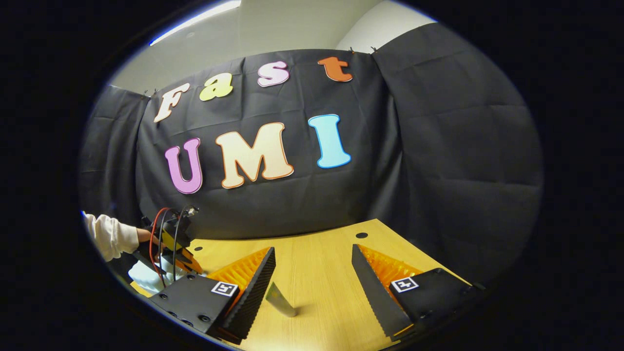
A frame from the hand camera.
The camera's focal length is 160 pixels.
Query: Can you tell if the spot at pixel (238, 187) is more than 2m away from the camera? Reply YES or NO.
Result: NO
Query: Estimate, in the real 3D scene, the distance from the spot at pixel (395, 217) to the spot at pixel (296, 157). No need to be exact.
Result: 0.69m
Query: From where this photo was taken, how far away is the spot at pixel (270, 167)? No need to be exact.
Result: 0.71m
Query: Less than 1m from the camera: is that where the spot at pixel (296, 157) is? Reply YES or NO.
Result: YES
